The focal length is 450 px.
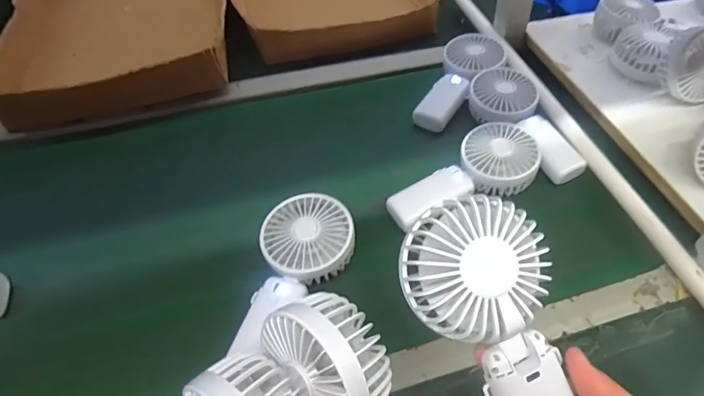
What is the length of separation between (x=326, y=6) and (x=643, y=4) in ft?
1.621

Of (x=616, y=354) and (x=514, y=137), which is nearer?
(x=616, y=354)

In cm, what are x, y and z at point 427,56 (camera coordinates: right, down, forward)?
(11.6, -20.9, 65.9)

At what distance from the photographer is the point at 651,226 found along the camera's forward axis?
1.367 feet

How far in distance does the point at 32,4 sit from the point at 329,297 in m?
0.772

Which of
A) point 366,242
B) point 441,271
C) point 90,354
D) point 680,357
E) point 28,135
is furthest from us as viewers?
point 28,135

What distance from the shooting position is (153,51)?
0.641m

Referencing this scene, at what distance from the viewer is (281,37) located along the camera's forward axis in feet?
2.140

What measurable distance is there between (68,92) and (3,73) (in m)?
0.115

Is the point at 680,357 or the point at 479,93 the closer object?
the point at 680,357

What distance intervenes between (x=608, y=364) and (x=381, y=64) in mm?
491

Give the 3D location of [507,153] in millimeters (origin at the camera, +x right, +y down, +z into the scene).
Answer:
(174, -49, 479)

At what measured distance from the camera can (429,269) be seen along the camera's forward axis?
253mm

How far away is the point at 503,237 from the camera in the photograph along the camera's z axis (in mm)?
250

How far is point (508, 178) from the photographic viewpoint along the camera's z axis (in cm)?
46.6

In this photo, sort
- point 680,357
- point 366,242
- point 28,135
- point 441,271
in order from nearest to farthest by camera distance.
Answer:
point 441,271 → point 680,357 → point 366,242 → point 28,135

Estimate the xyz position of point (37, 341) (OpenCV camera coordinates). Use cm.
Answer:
(-30.5, 14.2, 48.6)

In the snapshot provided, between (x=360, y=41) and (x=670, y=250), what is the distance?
0.482 m

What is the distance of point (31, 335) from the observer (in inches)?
18.91

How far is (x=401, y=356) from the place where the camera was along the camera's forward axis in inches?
15.35

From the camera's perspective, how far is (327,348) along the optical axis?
0.826ft

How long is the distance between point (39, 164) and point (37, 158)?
0.042ft

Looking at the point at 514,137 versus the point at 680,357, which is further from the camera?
the point at 514,137
